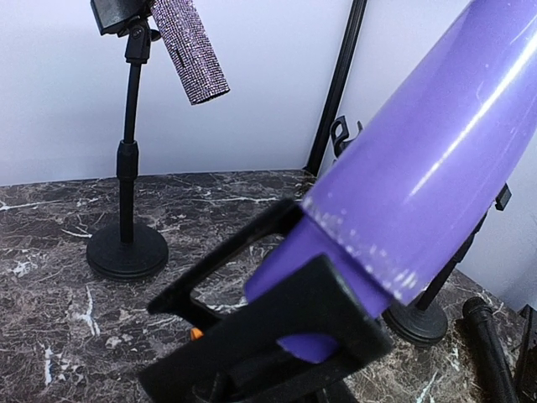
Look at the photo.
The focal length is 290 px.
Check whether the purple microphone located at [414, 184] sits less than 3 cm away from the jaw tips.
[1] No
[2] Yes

[1] No

